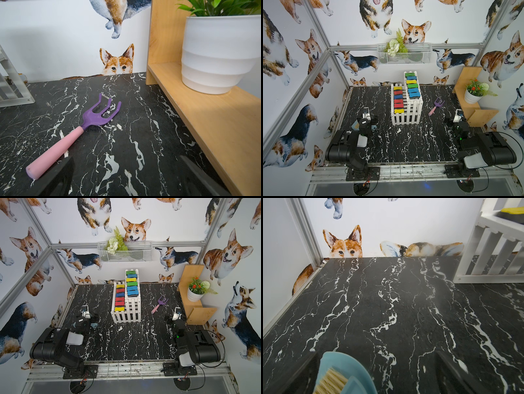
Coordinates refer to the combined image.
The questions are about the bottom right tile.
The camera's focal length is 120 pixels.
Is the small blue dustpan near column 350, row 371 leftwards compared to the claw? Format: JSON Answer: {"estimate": true}
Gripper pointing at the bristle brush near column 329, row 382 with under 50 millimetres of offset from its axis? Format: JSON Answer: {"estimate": false}
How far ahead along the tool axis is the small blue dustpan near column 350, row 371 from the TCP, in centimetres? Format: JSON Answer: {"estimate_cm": 3.9}
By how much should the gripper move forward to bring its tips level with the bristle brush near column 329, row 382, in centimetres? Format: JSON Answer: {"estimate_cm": 2.9}
